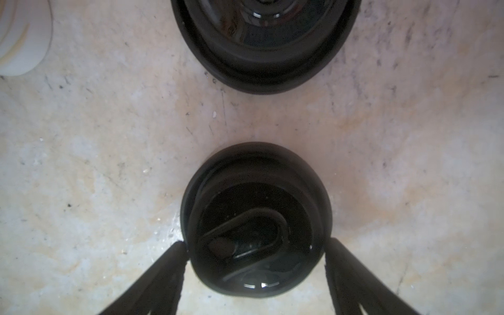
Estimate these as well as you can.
Operator: How far the fingers are from the glossy black round plastic lid at pixel (260, 244)? Roughly is fine. Use a full sentence.
Robot: The glossy black round plastic lid at pixel (260, 244) sits 6 millimetres from the gripper's fingertips.
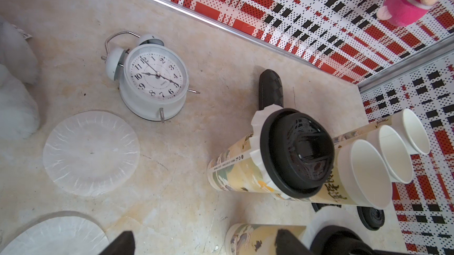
Operator: How far the fingers are from the white alarm clock? Roughly is fine. Use a full sentence.
Robot: The white alarm clock sits 264 millimetres from the gripper's fingertips.
